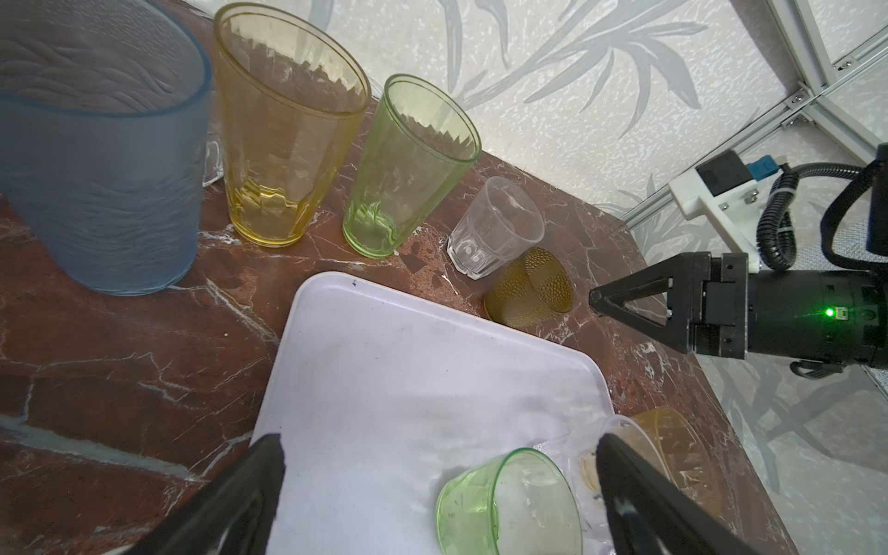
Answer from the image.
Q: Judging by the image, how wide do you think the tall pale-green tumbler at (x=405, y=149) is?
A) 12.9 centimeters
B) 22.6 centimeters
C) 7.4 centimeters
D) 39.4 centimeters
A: C) 7.4 centimeters
